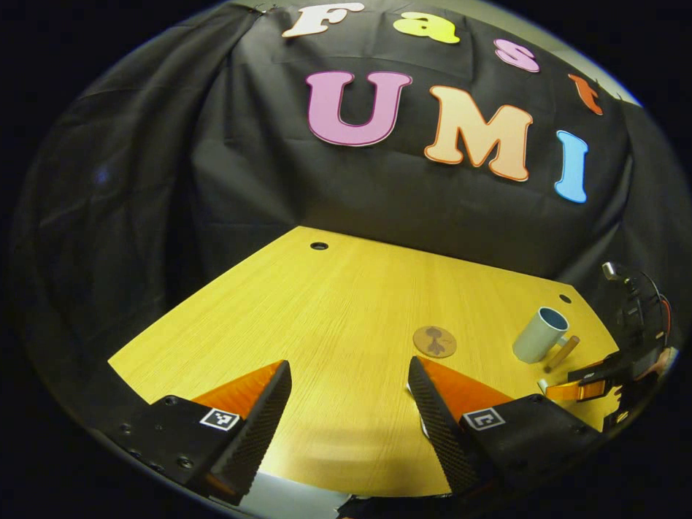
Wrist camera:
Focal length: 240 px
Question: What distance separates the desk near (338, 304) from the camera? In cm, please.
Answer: 45.4 cm

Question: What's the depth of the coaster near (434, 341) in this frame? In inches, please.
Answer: 14.9 in

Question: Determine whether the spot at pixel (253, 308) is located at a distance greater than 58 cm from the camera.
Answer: nope

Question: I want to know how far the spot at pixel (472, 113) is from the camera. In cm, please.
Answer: 48.9 cm

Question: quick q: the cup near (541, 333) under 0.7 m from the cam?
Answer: yep

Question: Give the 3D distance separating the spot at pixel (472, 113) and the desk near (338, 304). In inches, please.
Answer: 28.1 in

